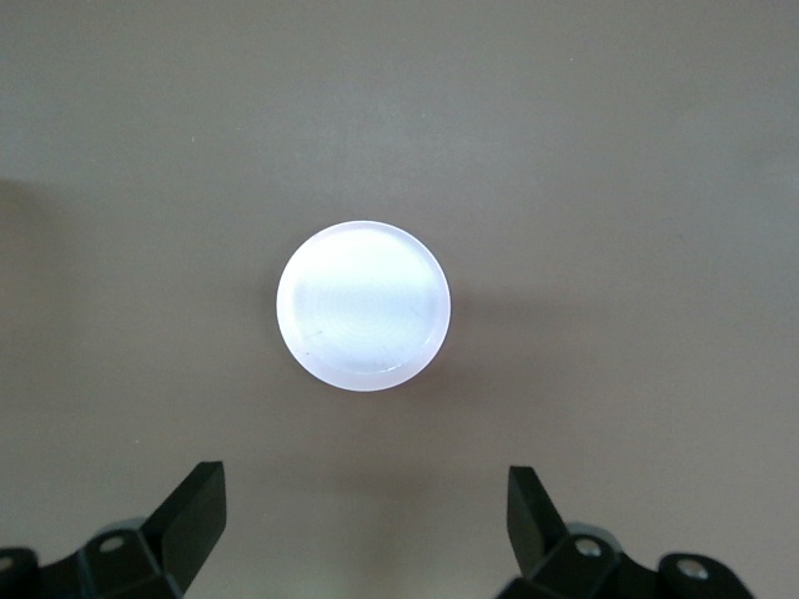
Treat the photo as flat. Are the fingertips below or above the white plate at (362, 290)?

below

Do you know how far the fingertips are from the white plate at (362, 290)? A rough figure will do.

15 in

